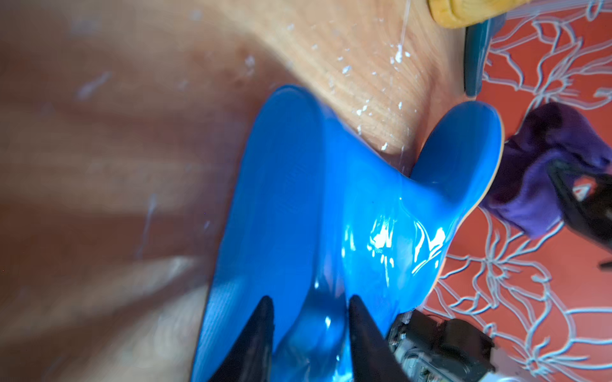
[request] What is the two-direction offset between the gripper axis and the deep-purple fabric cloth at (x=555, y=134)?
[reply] 285 mm to the right; 25 mm up
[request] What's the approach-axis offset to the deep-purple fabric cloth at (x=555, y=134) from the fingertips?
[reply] 183 mm
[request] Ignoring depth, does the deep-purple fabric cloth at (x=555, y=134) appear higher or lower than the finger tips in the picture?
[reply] higher
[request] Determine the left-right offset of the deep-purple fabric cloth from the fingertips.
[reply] 285 mm to the right
